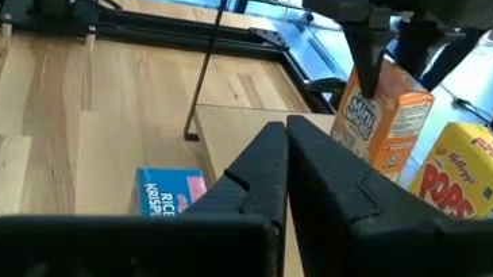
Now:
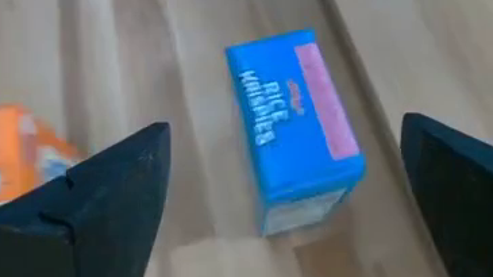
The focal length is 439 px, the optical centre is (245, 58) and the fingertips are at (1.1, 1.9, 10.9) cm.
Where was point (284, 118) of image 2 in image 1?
[172, 217]
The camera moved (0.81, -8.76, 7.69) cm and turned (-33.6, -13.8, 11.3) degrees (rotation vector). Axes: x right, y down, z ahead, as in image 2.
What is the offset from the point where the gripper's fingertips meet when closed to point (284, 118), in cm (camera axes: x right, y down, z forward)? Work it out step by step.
Match in image 1: (172, 217)
Lens distortion: small
Without the rotation = (172, 217) rotated by (33.6, 13.8, -11.3) degrees = (287, -48)
Parallax in y = -48 - 118 = -166 px
Pixels from centre = -48 - 58 = -106 px
Depth = (focal length · move down - pixels from centre · move ahead) / parallax = (439 · (-8.76) - (-106) · 7.69) / (-166) = (-3845.64 - (-815.14)) / (-166) = -3030.5 / (-166) = 18.3 cm
Right of the camera = (x - centre x) · depth / focal length = (284 - 245) · 18.3 / 439 = 1.6 cm
Down from the camera = (y - centre y) · depth / focal length = (118 - 58) · 18.3 / 439 = 2.5 cm
Offset = (right, down, depth) - fingertips = (1.6, 2.5, 18.3) - (1.1, 1.9, 10.9) = (0.5, 0.6, 7.4) cm
Between the fingers? no
